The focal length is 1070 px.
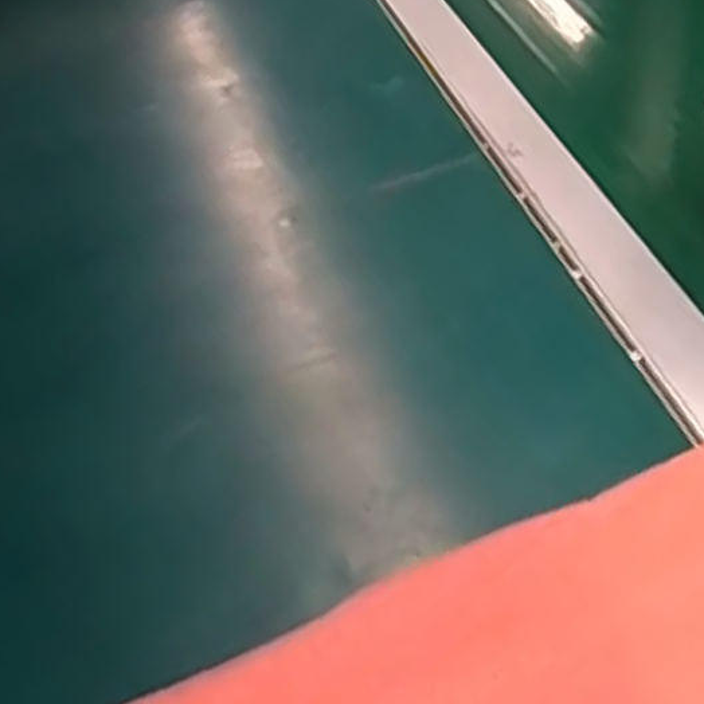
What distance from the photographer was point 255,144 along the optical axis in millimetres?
655

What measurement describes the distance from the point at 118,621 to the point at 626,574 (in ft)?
0.690

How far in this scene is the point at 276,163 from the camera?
0.633 m

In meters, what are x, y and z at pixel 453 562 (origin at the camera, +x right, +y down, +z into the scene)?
(0.038, 0.078, 0.407)

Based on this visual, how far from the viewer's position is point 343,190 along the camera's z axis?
2.015 feet

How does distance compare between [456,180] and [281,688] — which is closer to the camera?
[281,688]

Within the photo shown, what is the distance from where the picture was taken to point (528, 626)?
38.3 centimetres

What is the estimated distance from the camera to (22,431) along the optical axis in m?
0.517

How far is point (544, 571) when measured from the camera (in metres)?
0.397

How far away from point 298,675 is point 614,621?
11.2 centimetres

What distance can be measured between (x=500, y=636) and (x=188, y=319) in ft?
0.837

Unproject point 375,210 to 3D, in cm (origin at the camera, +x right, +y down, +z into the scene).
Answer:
(1.3, -8.0, 59.4)

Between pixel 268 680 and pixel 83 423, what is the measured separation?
0.180 m

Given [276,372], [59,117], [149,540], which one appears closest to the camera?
[149,540]

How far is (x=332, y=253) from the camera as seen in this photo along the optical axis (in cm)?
57.8

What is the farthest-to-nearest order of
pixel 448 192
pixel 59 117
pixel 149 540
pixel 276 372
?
pixel 59 117 → pixel 448 192 → pixel 276 372 → pixel 149 540

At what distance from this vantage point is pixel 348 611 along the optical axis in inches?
15.71

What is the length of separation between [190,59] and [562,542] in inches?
18.07

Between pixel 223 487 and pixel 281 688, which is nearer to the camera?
pixel 281 688

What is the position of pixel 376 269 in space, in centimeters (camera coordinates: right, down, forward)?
(1.3, -4.4, 56.3)

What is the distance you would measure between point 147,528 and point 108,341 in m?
0.127

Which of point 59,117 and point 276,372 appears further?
point 59,117

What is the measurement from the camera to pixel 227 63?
734 millimetres
